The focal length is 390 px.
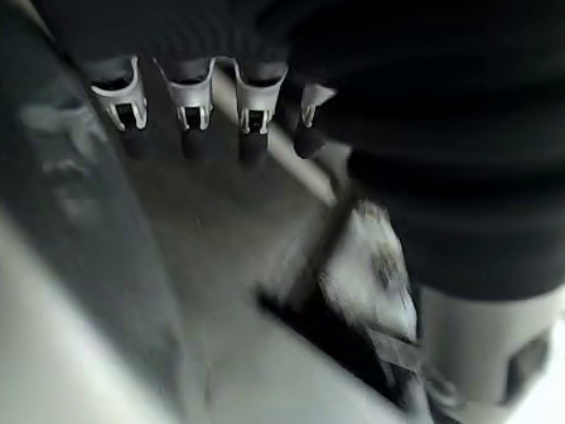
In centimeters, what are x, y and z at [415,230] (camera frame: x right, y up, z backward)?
(2.4, -0.3, -7.2)

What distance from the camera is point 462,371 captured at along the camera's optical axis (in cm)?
8.8

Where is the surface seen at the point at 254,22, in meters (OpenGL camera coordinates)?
(-0.005, 0.031, -0.067)

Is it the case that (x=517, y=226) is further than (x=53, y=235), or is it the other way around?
(x=53, y=235)

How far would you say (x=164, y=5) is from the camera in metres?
0.069

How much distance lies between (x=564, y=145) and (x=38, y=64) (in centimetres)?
14.1

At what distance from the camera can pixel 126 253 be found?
166 mm

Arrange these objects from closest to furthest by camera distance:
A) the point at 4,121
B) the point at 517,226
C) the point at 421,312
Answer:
the point at 517,226 → the point at 421,312 → the point at 4,121

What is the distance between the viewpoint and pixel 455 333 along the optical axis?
0.083 metres

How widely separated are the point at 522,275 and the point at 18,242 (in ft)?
0.433

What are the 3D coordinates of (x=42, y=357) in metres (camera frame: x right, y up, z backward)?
(-0.078, -0.048, -0.120)

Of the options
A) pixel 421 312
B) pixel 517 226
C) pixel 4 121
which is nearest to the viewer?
pixel 517 226

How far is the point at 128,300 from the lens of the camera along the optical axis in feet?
0.539

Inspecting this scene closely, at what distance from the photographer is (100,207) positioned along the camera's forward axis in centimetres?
15.1

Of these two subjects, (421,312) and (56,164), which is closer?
(421,312)

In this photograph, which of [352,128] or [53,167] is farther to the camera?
[53,167]

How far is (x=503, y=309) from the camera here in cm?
7.4

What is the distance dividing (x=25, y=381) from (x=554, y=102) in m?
0.146

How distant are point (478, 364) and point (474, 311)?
0.053 ft

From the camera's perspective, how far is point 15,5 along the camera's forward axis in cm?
12.9

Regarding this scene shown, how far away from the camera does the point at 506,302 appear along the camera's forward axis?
0.073 meters

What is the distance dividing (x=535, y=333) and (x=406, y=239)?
0.032m
